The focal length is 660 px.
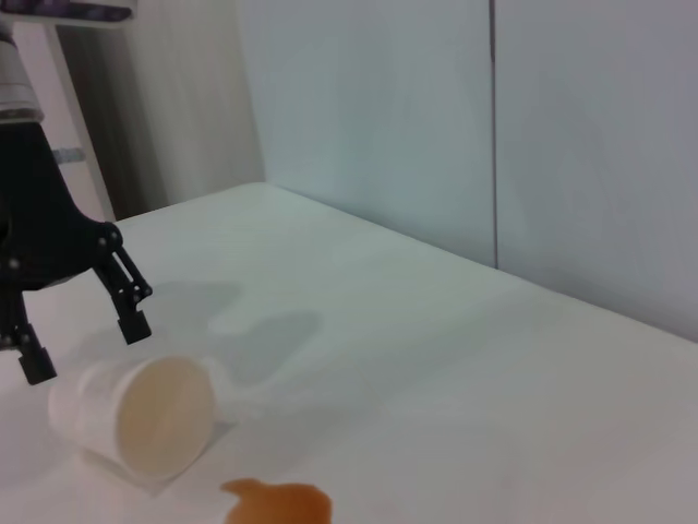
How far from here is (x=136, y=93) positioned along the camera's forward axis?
140.3 centimetres

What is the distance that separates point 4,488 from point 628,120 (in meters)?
0.463

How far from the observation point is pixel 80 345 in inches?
21.72

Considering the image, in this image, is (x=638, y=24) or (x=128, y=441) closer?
(x=128, y=441)

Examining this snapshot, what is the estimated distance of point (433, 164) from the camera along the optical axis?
0.622 m

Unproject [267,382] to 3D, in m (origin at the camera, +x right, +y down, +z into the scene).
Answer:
(-0.064, 0.086, 0.477)

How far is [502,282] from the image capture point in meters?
0.577

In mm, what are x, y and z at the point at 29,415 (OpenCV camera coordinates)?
(-229, 106, 467)

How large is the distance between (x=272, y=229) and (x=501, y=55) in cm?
33.7

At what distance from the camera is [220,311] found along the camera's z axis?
1.911 feet

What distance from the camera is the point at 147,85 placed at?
1.336m

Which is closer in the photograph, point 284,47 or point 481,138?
point 481,138

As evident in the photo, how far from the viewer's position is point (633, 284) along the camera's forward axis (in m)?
0.496

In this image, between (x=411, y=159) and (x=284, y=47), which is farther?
(x=284, y=47)

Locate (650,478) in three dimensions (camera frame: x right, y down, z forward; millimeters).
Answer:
(158, 115, 358)

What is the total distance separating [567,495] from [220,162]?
37.63 inches

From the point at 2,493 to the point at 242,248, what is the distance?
36.1cm

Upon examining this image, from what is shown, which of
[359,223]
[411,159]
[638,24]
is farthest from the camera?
[359,223]

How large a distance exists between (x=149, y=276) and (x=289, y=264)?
14.0cm

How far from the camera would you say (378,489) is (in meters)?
0.372

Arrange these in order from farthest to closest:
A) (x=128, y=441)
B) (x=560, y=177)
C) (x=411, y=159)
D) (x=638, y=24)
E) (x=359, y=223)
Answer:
1. (x=359, y=223)
2. (x=411, y=159)
3. (x=560, y=177)
4. (x=638, y=24)
5. (x=128, y=441)

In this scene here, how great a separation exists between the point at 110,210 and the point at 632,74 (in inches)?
58.27

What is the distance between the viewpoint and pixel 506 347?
19.14 inches
